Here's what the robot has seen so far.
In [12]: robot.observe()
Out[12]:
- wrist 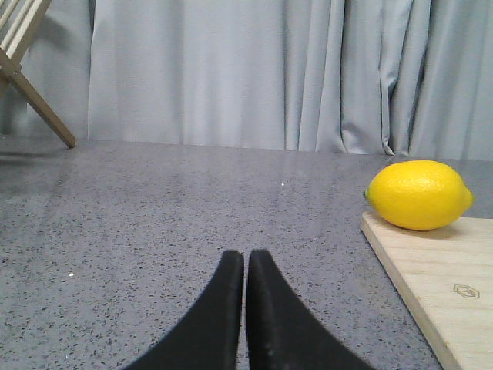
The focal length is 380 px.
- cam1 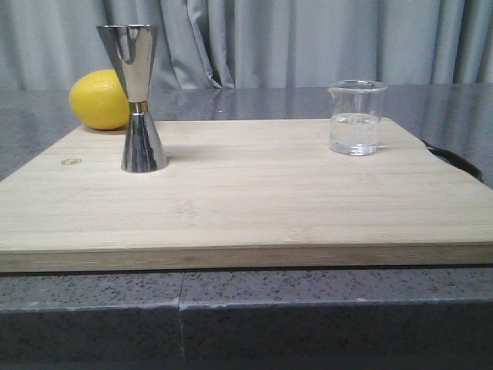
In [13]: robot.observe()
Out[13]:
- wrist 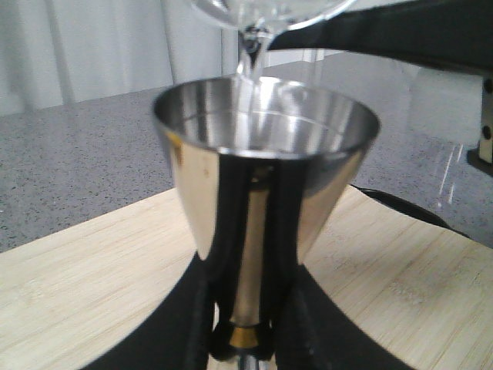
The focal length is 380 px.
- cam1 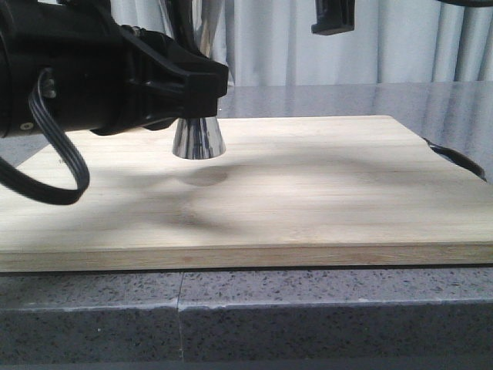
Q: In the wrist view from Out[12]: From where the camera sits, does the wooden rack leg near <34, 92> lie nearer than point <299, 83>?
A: Yes
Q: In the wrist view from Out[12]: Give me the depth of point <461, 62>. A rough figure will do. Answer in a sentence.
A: Judging by eye, point <461, 62> is 702 mm from the camera.
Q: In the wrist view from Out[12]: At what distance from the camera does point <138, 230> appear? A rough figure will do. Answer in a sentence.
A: The depth of point <138, 230> is 385 mm.
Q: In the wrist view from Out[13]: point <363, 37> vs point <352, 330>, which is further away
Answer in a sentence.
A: Of point <363, 37> and point <352, 330>, the one farther from the camera is point <363, 37>.
